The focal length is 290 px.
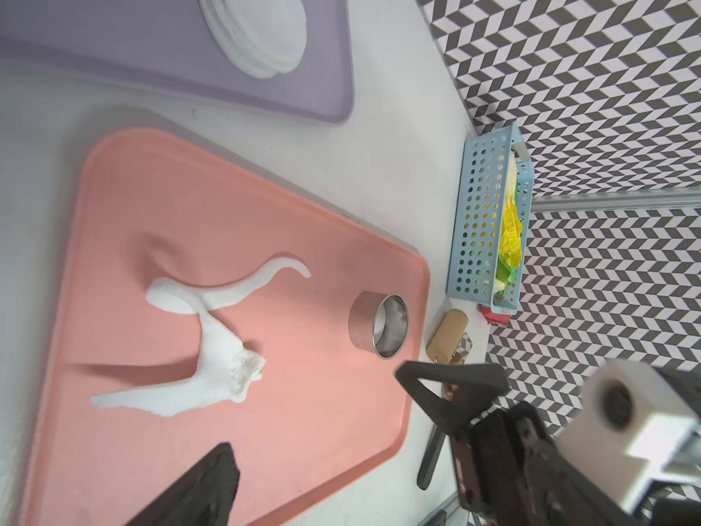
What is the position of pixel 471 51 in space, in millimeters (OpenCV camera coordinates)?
(193, -314, 475)

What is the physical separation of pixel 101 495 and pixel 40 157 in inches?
7.26

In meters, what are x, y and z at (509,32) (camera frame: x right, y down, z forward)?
(0.231, -0.312, 0.432)

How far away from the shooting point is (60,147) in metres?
0.160

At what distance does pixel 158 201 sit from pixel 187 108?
2.49 inches

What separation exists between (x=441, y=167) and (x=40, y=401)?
547 millimetres

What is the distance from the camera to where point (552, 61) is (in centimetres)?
45.6

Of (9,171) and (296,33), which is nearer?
(9,171)

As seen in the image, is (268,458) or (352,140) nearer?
(268,458)

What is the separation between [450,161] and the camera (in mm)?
557

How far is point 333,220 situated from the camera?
0.320 m

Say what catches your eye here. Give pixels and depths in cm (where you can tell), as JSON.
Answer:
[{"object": "pink mat", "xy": [285, 218], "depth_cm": 27.3}, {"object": "dumpling wrappers", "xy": [257, 31], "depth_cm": 21.2}, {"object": "wooden rolling pin", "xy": [447, 336], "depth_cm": 50.0}, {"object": "steel ring cutter", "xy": [380, 325]}]

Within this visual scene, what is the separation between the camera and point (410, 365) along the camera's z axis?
219 mm

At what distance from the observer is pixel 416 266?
0.472m

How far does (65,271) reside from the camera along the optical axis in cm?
16.3

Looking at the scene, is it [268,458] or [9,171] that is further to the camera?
[268,458]

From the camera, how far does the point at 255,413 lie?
26.1 cm

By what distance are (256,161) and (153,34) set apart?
9.1cm
